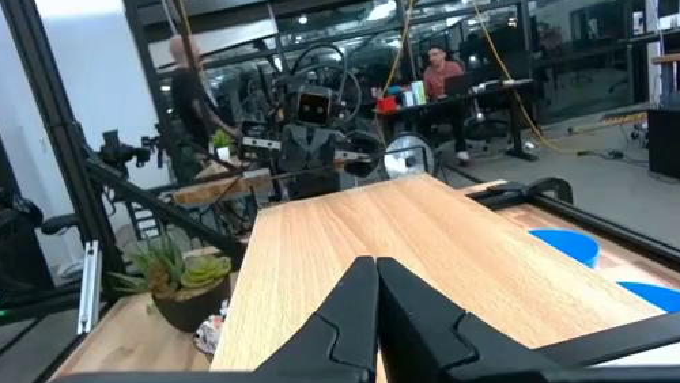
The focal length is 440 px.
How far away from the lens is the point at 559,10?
204.40 inches

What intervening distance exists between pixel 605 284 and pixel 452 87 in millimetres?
5013

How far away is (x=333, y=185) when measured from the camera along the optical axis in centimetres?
59.3

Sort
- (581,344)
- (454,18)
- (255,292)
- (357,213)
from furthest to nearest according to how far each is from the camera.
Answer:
(454,18) > (357,213) > (255,292) > (581,344)

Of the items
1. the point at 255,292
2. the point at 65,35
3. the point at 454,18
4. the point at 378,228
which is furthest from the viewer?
the point at 454,18

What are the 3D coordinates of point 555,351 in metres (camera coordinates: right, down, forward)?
(0.080, 0.059, 0.161)

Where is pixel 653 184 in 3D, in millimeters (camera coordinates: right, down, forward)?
(2486, -58, 3469)

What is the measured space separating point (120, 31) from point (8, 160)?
1.323m

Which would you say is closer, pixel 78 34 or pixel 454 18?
pixel 78 34

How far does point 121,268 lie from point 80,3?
11.833ft

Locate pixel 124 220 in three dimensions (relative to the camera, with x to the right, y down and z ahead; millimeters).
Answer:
(-385, 53, 792)

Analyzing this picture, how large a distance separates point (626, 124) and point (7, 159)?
6394 millimetres

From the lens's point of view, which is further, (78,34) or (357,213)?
(78,34)

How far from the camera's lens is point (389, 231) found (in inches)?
13.33

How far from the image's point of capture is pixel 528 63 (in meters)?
5.122

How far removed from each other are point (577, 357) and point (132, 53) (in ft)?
13.515

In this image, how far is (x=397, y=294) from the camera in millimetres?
84

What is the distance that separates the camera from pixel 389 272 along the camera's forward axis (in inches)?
3.75

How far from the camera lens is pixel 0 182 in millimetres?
3279

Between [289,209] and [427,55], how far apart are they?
188.29 inches

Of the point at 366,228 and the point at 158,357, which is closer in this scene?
the point at 366,228

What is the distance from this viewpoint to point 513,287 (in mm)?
216

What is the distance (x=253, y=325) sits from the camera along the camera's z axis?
234 mm
